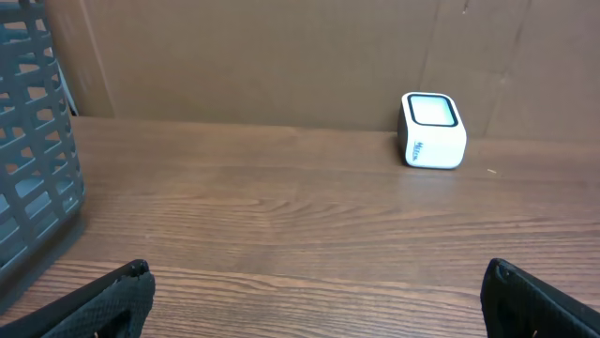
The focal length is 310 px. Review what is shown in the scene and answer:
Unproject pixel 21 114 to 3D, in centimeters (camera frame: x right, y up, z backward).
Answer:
(-22.4, 4.5, -24.1)

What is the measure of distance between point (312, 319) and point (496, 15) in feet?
1.815

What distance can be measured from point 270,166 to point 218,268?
0.207 m

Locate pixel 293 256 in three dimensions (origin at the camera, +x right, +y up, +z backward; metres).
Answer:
(-0.008, -0.093, -0.326)

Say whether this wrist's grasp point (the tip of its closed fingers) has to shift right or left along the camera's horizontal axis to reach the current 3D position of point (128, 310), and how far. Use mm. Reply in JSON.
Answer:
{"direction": "left", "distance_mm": 46}

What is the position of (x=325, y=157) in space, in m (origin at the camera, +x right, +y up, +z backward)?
(0.041, 0.021, -0.517)

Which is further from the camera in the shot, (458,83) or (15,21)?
(458,83)

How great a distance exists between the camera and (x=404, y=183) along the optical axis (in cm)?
45.2

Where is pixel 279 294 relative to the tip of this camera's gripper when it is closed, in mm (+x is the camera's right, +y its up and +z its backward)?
(-19, -83, -190)

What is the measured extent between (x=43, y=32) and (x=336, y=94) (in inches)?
17.77

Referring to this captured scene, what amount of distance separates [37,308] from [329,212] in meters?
0.304

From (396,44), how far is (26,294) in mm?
601

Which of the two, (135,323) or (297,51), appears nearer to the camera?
(135,323)

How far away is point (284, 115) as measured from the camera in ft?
2.093

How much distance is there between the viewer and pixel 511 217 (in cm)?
38.8

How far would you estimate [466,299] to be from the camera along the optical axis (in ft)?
0.929

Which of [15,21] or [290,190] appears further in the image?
[290,190]

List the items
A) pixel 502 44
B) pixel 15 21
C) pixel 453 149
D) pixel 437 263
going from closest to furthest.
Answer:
1. pixel 15 21
2. pixel 437 263
3. pixel 453 149
4. pixel 502 44

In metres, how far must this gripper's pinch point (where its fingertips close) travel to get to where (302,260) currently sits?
0.234

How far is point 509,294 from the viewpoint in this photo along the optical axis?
0.255 ft

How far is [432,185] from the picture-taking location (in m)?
0.449

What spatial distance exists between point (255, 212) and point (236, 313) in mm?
139

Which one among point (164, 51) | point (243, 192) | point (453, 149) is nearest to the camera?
point (243, 192)

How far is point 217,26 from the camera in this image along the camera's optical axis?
0.565 metres

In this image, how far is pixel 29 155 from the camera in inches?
10.46

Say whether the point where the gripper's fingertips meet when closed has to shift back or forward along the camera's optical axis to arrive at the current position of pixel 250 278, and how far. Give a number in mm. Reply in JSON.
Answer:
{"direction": "forward", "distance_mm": 205}

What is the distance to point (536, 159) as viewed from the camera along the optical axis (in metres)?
0.525
